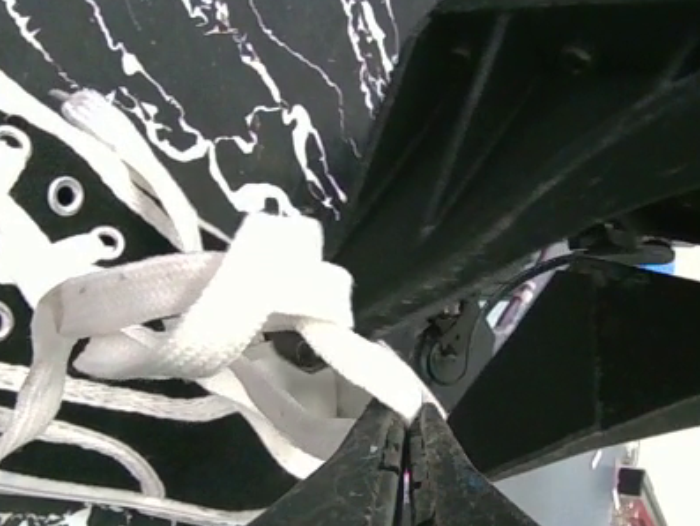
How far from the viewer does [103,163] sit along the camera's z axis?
0.606 feet

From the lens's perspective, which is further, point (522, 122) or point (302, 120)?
point (302, 120)

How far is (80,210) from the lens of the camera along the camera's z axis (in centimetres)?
18.0

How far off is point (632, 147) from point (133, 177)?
0.13 metres

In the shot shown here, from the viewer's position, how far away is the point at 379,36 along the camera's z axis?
39.5cm

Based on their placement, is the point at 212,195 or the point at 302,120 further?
the point at 302,120

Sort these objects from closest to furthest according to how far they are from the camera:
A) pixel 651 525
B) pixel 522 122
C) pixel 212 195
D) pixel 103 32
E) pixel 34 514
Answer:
1. pixel 522 122
2. pixel 34 514
3. pixel 103 32
4. pixel 212 195
5. pixel 651 525

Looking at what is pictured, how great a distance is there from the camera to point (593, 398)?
6.82 inches

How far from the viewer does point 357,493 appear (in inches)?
3.53

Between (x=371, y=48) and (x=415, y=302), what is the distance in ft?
0.90

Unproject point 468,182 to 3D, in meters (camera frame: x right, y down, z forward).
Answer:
(0.023, -0.015, 0.145)

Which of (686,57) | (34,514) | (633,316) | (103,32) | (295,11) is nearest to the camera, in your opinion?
(686,57)

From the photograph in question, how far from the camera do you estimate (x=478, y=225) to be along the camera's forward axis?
0.14m

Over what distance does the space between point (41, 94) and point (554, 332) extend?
6.36 inches

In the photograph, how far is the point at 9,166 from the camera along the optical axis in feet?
0.55

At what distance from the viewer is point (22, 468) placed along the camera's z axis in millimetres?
178

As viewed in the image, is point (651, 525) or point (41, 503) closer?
point (41, 503)

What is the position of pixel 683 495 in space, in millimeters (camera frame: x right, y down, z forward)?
(509, 353, 1102)

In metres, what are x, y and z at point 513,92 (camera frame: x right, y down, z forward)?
(0.032, -0.033, 0.148)

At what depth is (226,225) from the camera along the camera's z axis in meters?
0.29

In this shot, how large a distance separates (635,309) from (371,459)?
0.10m

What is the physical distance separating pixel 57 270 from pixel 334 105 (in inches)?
8.09

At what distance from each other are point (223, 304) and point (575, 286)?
10.4 centimetres
